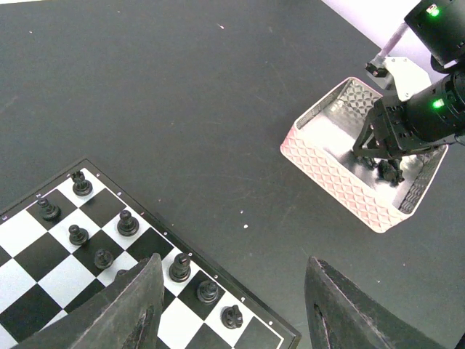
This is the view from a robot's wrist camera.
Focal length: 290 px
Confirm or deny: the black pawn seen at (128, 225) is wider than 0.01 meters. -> yep
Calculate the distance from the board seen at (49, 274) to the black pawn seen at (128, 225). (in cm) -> around 7.3 centimeters
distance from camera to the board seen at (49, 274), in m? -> around 0.235 meters
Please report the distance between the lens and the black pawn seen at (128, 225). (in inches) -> around 10.2 inches
